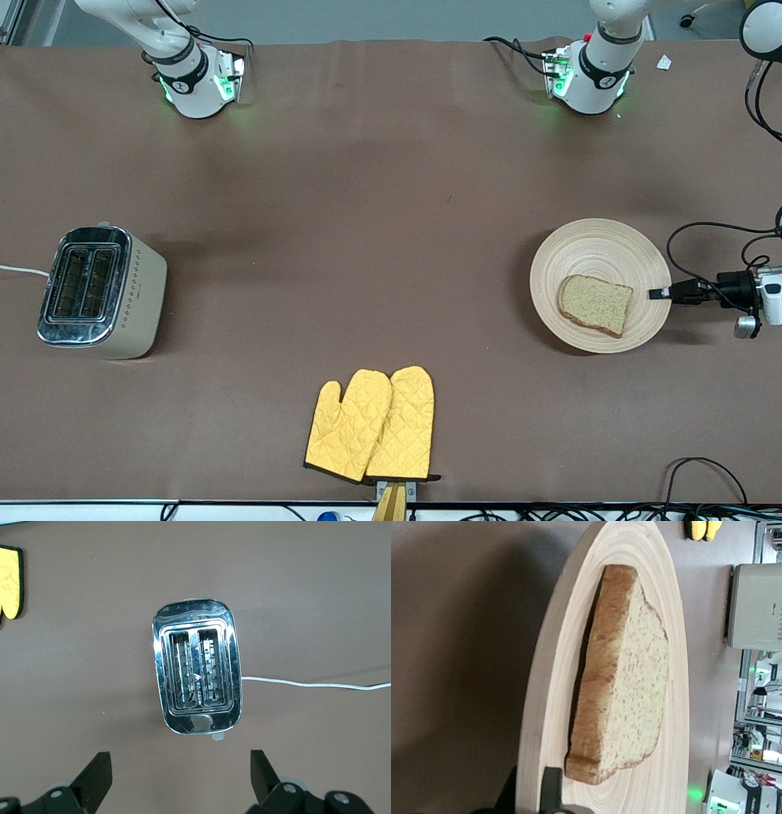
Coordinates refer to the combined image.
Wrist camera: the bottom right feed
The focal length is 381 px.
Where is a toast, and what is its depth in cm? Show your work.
Pixel: (627, 685)
Opposite edges: (607, 778), (636, 570)
Size in pixels = √((636 - 607)² + (778 - 570)²) = 210 px
Physical size ≈ 11.4 cm
Distance from the camera = focal length × physical size / size in pixels = 381 × 11.4 / 210 = 20.7 cm
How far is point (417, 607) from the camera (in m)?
0.168
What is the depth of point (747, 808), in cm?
110.7
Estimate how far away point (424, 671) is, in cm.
17.4
